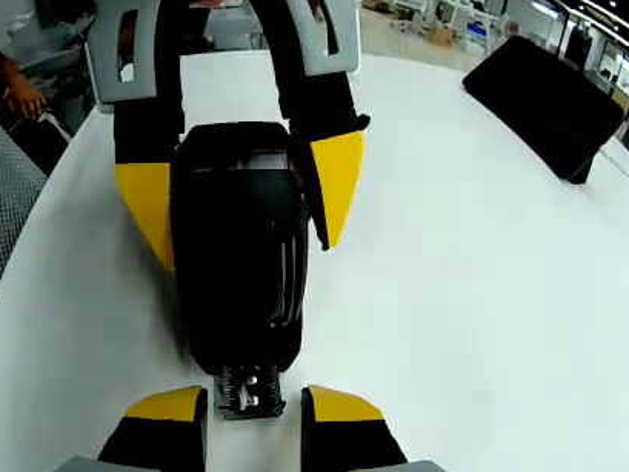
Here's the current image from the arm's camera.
From the camera's viewpoint, the closer of the blade located at <251, 394> and the case located at <243, 246> is the case.
From the camera's viewpoint, the closer of point <51, 219> and point <368, 409> is point <368, 409>.
From the camera's viewpoint, the closer of point <123, 245> and point <422, 437> is point <422, 437>.
Relative to the camera, point <120, 294> sits at a depth of 14.8 cm.
